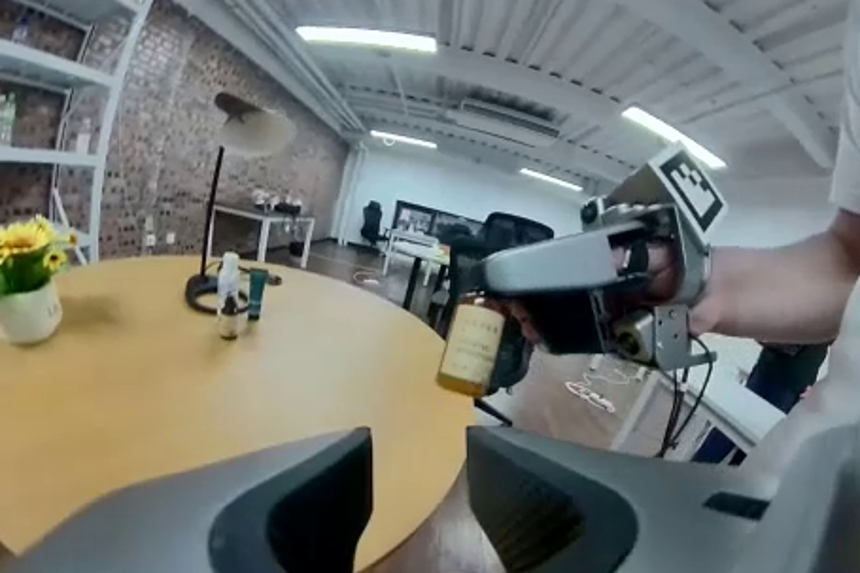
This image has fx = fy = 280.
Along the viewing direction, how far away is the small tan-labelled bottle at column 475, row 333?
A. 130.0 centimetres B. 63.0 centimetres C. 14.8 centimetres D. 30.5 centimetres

C.

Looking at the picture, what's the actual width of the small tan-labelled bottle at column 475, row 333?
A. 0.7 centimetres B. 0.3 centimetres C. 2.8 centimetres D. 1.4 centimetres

C.

